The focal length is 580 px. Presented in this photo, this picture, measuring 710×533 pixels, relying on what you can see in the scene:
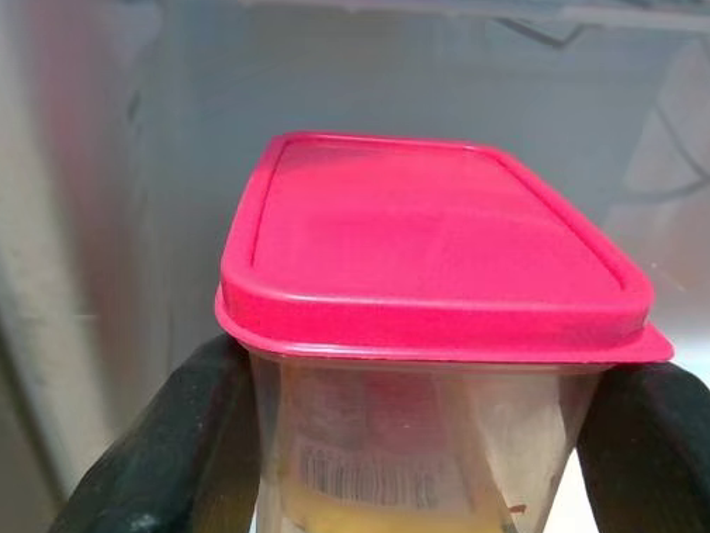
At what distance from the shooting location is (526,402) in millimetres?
86

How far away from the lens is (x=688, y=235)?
1.292ft

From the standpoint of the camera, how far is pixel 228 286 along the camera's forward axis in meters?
0.081

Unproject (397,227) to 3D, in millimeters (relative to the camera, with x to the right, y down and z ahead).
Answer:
(8, -7, 106)

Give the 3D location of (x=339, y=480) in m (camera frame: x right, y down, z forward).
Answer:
(-0.003, 0.037, 0.098)

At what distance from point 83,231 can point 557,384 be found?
0.257 ft

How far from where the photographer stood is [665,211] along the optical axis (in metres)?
0.393

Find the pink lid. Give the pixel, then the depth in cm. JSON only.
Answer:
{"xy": [421, 350], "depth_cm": 7.8}

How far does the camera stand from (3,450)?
109 millimetres

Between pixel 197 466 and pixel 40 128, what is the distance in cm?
5.1

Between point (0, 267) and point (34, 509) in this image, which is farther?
point (34, 509)

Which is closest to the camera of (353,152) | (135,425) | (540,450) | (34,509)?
(135,425)

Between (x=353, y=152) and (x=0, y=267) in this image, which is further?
(x=353, y=152)

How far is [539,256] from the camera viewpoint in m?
0.096

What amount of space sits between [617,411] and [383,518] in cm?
4.8

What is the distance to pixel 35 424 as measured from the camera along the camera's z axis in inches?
4.20

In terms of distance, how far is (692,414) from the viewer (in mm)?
68

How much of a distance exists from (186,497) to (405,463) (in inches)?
1.79
